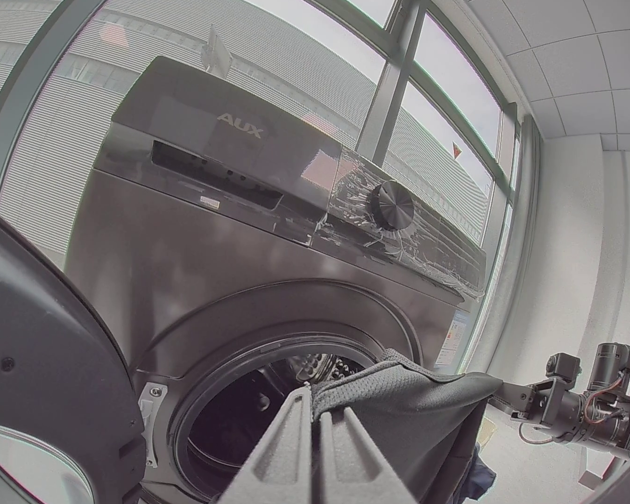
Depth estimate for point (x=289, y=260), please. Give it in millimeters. I'd say 240 mm.
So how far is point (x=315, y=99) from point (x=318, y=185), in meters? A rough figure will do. Estimated: 1.06 m.
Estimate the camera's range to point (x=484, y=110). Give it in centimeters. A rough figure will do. Roughly 169 cm from the viewpoint.
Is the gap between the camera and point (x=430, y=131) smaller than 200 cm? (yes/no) Yes
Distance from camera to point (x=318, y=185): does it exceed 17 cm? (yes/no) Yes
